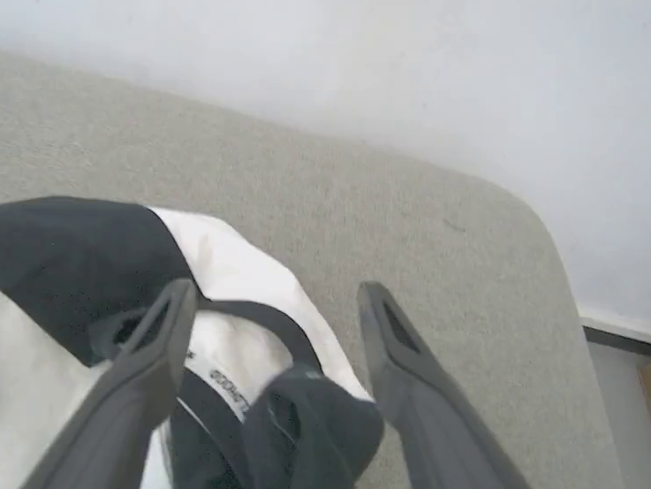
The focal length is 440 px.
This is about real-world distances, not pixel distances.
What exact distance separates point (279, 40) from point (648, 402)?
2.649ft

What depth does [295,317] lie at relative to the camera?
0.678 feet

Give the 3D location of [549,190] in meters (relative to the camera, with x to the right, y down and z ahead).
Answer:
(0.272, -0.066, 0.562)

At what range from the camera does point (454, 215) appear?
15.31 inches

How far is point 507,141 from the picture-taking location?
0.51 metres

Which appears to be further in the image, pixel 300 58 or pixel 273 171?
pixel 300 58

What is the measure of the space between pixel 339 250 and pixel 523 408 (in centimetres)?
15.6

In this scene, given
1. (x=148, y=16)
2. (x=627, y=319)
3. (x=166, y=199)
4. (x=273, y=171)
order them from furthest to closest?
(x=627, y=319) > (x=148, y=16) > (x=273, y=171) > (x=166, y=199)

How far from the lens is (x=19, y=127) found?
0.966ft

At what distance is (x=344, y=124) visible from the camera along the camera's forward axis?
1.698ft

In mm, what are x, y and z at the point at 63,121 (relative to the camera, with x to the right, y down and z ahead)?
(-201, -94, 312)

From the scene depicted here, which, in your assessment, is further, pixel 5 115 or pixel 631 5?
pixel 631 5

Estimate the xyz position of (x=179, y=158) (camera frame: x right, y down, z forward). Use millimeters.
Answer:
(-112, -66, 324)

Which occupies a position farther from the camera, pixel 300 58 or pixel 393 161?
pixel 300 58

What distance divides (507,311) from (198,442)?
0.25m

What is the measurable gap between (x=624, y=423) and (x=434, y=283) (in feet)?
2.02

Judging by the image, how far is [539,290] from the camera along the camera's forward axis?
37.1 cm

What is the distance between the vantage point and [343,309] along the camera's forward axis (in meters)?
0.29

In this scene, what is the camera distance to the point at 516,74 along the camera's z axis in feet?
1.47

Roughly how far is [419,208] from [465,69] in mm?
174

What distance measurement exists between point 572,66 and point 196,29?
37.5cm

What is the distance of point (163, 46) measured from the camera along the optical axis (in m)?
0.46

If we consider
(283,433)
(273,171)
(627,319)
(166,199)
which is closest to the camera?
(283,433)
